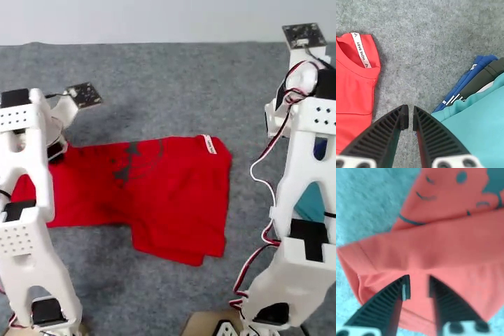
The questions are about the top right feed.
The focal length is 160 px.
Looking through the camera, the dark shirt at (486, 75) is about 9 in away.
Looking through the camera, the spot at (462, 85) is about 9 in away.
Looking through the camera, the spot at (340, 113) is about 10 in away.
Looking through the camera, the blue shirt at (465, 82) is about 9 in away.
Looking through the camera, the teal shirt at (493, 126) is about 7 in away.
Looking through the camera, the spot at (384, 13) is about 9 in away.
